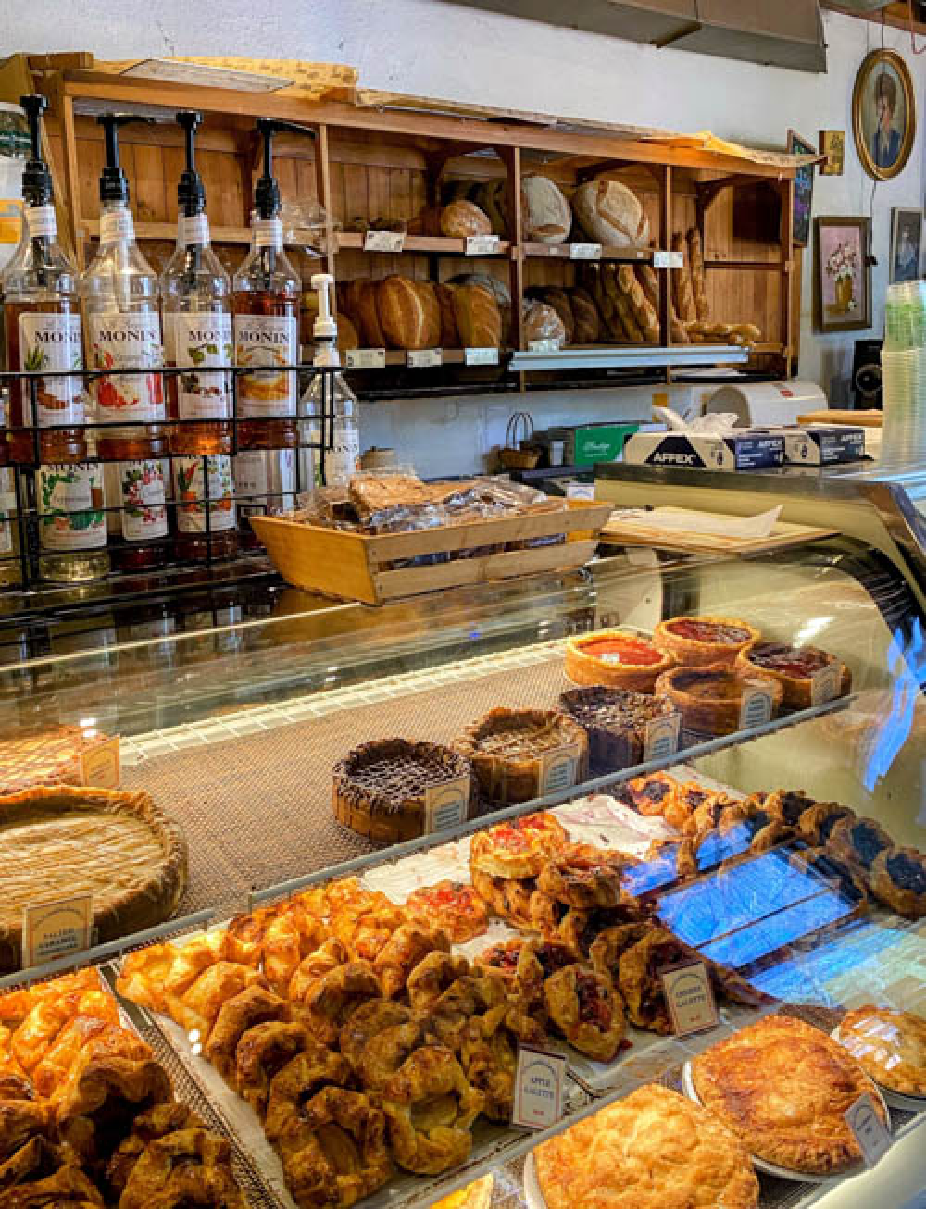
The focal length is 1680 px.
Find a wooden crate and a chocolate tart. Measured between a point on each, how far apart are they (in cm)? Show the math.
Wooden crate: at (376, 552), depth: about 167.4 cm
Chocolate tart: at (393, 785), depth: about 161.4 cm
Offset in the image plane: about 22.7 cm
Depth offset = 167.4 - 161.4 = 6.0 cm
Total distance = sqrt(offset in the image plane^2 + depth offset^2) = sqrt(22.7^2 + 6.0^2) = 23.5 cm
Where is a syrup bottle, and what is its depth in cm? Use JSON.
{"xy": [195, 321], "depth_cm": 168.0}
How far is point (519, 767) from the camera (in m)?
1.65
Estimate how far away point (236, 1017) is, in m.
1.66
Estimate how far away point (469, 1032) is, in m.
1.69
